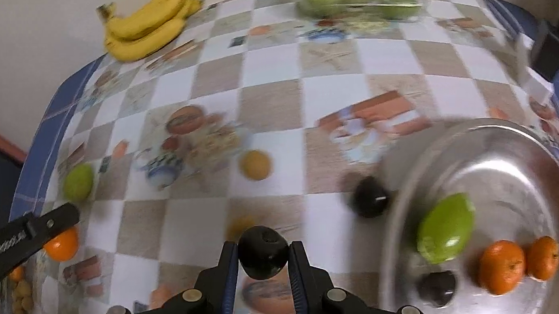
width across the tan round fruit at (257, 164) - 1.1in.
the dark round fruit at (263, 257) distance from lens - 4.5in.
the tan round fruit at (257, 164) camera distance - 7.7in.
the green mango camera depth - 4.9in.
